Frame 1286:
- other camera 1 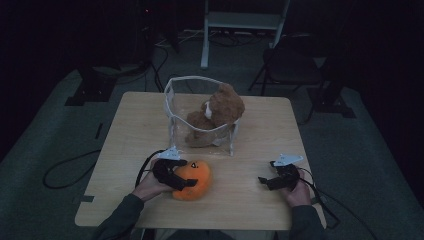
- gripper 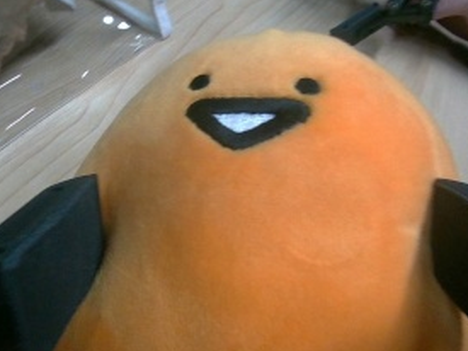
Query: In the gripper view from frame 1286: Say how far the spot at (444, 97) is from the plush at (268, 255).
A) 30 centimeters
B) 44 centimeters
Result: A) 30 centimeters
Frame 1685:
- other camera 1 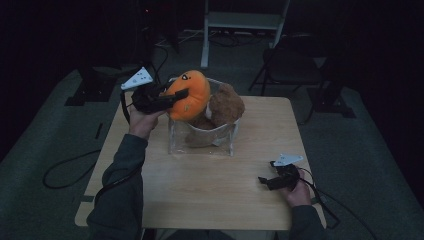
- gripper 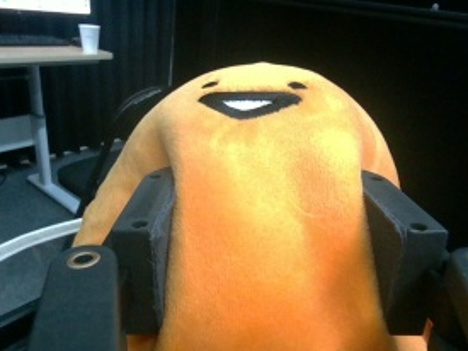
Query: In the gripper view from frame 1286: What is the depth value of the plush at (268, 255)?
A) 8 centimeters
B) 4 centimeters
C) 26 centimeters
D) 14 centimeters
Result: A) 8 centimeters
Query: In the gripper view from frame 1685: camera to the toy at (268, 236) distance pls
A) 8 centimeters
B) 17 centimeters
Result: A) 8 centimeters
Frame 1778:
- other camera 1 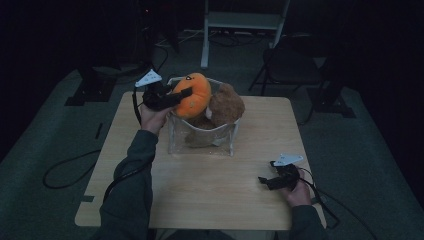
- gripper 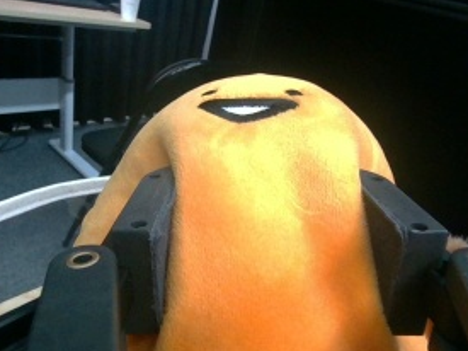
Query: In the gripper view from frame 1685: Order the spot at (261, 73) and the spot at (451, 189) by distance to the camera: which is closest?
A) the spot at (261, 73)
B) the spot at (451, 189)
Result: A) the spot at (261, 73)
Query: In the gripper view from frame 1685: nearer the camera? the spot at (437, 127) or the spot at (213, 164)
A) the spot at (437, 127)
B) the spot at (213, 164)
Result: B) the spot at (213, 164)
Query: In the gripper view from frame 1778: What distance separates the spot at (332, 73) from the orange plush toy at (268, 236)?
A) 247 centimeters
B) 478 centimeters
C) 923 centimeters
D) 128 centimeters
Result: D) 128 centimeters
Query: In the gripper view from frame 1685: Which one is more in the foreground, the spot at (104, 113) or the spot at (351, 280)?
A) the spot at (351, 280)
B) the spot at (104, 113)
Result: A) the spot at (351, 280)
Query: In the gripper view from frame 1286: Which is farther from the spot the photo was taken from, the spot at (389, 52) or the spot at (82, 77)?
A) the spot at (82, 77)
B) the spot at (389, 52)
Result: B) the spot at (389, 52)
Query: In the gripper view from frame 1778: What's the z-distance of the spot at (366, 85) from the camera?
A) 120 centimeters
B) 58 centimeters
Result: A) 120 centimeters
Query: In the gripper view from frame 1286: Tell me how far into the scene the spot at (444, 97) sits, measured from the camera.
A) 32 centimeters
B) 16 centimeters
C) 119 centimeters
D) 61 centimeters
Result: A) 32 centimeters
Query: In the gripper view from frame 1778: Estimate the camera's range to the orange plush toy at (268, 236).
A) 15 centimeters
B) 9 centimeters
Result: B) 9 centimeters
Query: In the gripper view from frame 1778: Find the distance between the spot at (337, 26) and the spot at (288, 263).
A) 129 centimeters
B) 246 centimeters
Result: A) 129 centimeters
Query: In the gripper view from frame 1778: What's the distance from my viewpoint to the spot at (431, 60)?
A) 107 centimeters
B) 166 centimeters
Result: A) 107 centimeters
